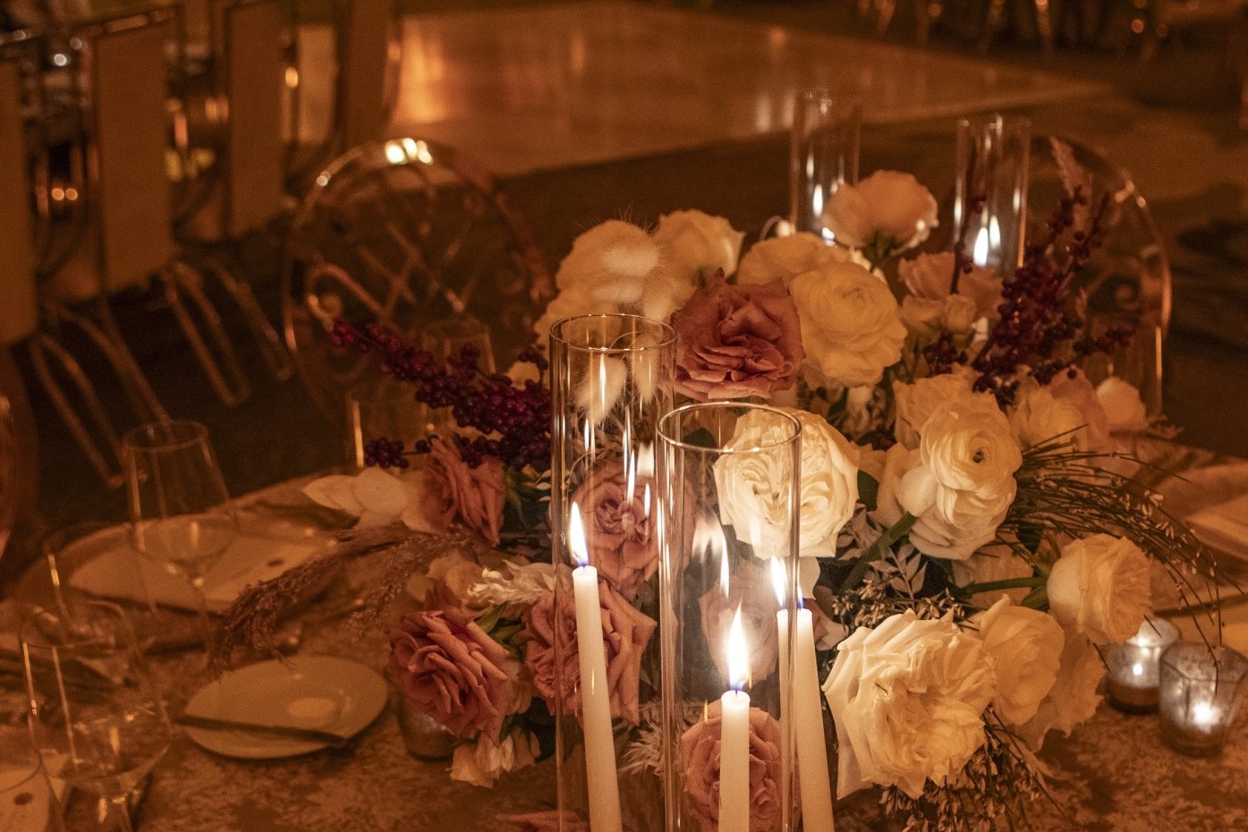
1. What's the distance from my viewpoint to the wine glass near 96,710? Use centimetres.
132
2. What's the distance from my viewpoint to the folded white napkin near 176,589? Use centimetres.
163
3. What's the distance from my viewpoint to point 108,718? Use centimetres.
133
4. What's the distance from my viewpoint to point 853,346? Use centimetres.
121
5. What's the distance from my viewpoint to point 308,689? Use centimetres.
151
6. What's the distance from my viewpoint to point 633,383? Use centimetres.
98
